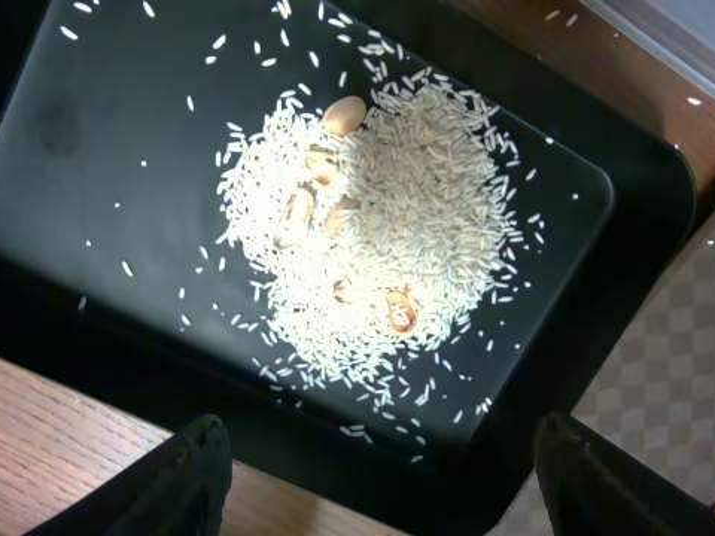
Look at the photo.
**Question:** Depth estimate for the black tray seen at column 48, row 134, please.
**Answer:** roughly 20.4cm

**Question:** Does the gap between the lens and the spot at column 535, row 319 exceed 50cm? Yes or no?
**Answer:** no

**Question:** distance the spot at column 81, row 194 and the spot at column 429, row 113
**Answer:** roughly 15.2cm

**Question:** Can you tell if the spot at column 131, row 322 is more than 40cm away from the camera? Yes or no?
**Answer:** no

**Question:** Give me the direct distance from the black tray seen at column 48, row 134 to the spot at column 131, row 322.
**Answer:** roughly 8.5cm

